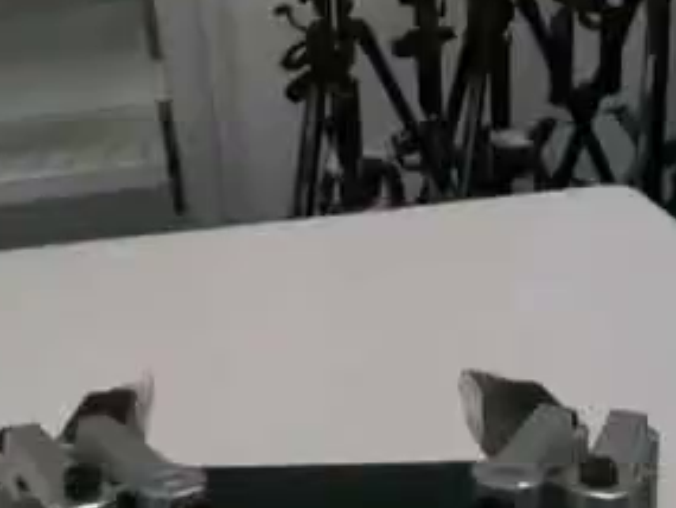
The point at <46, 179> vs the point at <131, 286>: is the first one nearer the camera? (Y/N)

N

Find the real distance, not the image one, between the point at <131, 286> and the point at <530, 226>.

A straight line from the point at <131, 286> to the point at <530, 226> would be 0.322 metres long.

From where the camera stands, is the point at <530, 226> or the point at <636, 407> closer?

Out of the point at <530, 226> and the point at <636, 407>, closest to the camera is the point at <636, 407>.

Could you estimate how far the point at <20, 13> is from the camera?

The camera is separated from the point at <20, 13> by 1.409 metres.

Answer this for the image: the point at <447, 51> closer to the camera than the point at <188, 274>? (Y/N)

N

